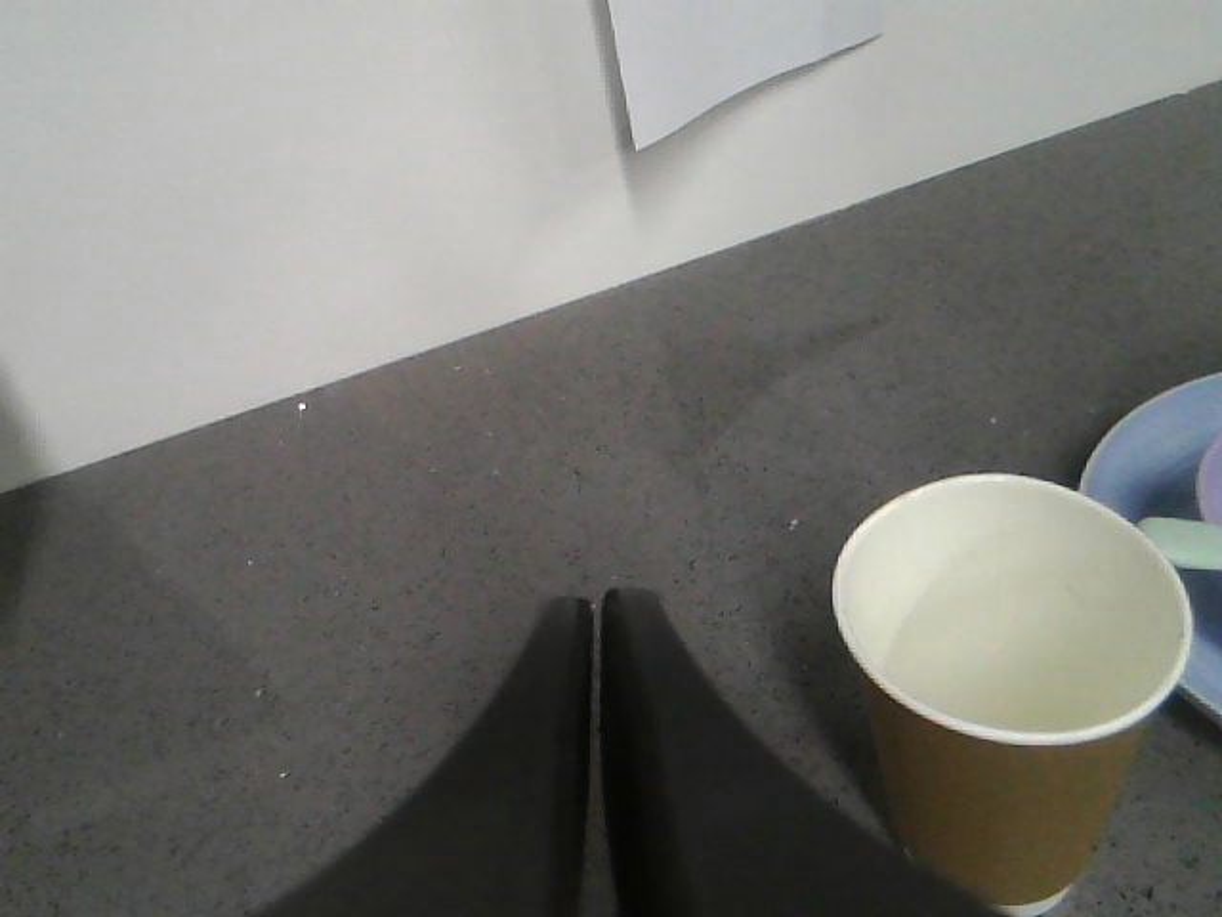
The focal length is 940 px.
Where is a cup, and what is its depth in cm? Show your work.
Pixel: (1012, 669)
Opposite edges: (900, 839), (1071, 491)
Apparent size = √((1071 − 900)² + (839 − 491)²) = 388 px
True size ≈ 12.5 cm
Depth = focal length × true size ÷ apparent size = 940 × 12.5 ÷ 388 = 30.3 cm
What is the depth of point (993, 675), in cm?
30.7
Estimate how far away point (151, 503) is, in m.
0.567
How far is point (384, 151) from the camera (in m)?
0.569
